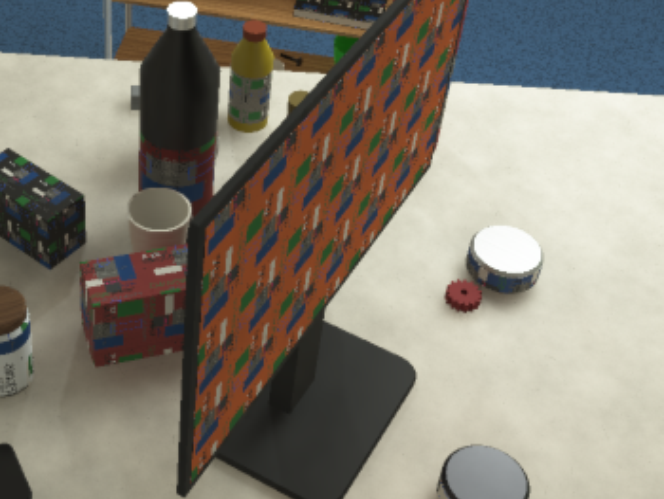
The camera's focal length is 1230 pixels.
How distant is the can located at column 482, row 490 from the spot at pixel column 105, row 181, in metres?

0.61 metres

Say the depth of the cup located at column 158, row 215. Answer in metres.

1.39 metres

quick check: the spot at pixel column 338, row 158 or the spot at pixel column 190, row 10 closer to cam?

the spot at pixel column 338, row 158

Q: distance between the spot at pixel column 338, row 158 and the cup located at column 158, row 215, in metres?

0.41 metres

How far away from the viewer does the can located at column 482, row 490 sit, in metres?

1.22 metres

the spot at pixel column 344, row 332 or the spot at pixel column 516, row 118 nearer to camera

the spot at pixel column 344, row 332

